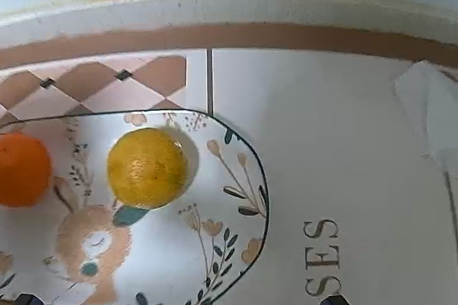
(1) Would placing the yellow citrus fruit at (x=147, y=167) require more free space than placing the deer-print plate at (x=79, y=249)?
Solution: no
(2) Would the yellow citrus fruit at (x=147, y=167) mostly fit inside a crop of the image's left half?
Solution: yes
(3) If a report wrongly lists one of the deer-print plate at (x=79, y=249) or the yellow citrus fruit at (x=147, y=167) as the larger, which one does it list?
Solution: the yellow citrus fruit
